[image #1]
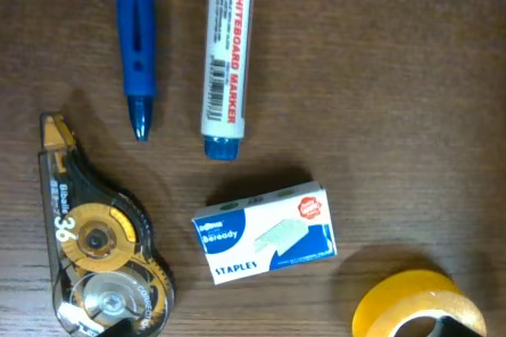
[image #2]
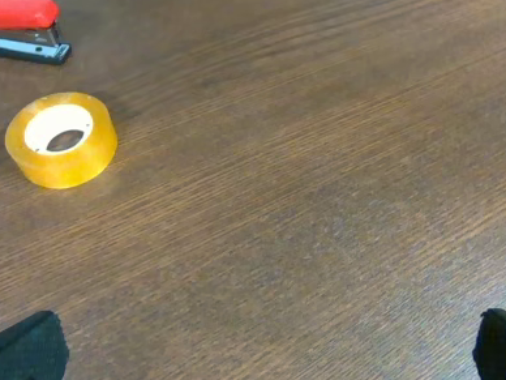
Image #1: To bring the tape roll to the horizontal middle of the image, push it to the left.
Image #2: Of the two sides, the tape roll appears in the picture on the left.
